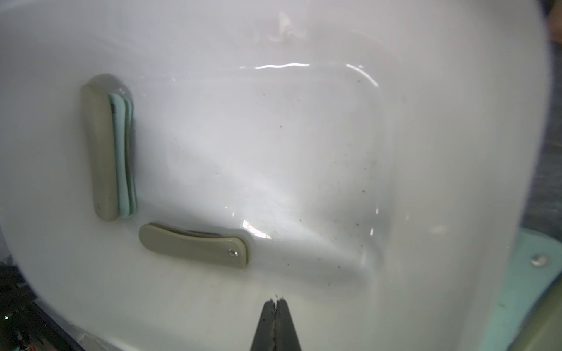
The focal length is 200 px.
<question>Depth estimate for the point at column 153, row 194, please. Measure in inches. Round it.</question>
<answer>About 7 inches from the camera.</answer>
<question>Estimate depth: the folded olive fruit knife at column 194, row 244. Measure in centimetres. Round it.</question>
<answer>Somewhere near 15 centimetres.</answer>
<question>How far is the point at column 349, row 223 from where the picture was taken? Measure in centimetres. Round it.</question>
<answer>Looks like 12 centimetres.</answer>
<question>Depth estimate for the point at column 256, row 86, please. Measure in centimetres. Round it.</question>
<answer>Approximately 12 centimetres.</answer>
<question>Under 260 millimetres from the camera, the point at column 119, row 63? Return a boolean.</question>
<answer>True</answer>
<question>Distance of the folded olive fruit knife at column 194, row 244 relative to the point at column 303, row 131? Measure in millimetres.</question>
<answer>Looks like 114 millimetres.</answer>
